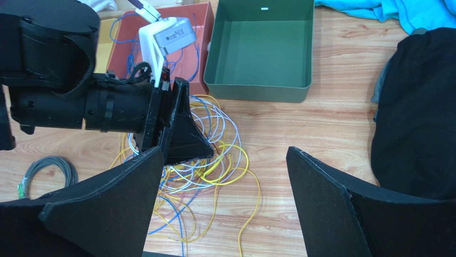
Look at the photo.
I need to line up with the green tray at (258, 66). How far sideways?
Right 6.8 cm.
